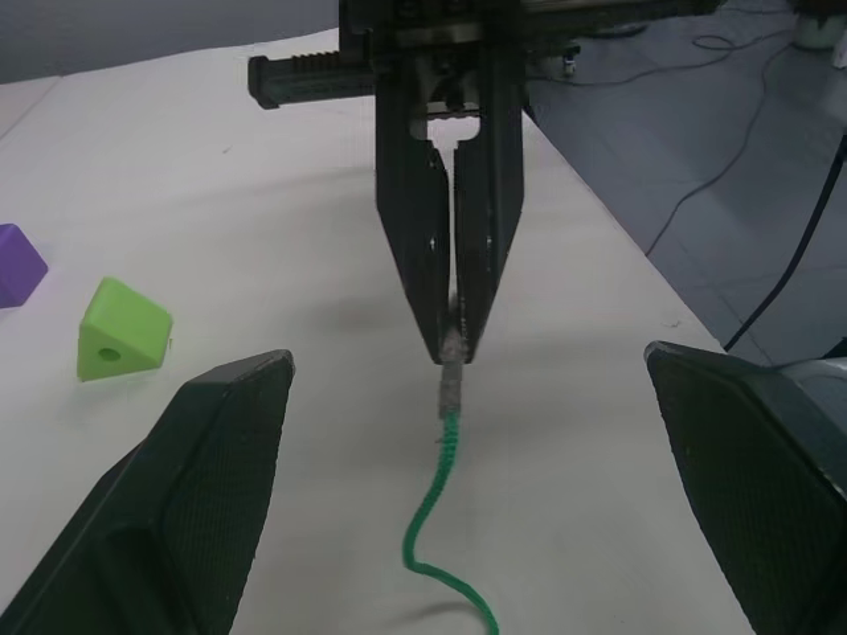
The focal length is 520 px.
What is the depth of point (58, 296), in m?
0.25
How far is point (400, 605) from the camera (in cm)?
13.1
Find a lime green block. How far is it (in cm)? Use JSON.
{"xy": [123, 330], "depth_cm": 19.7}
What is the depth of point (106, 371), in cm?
20.1
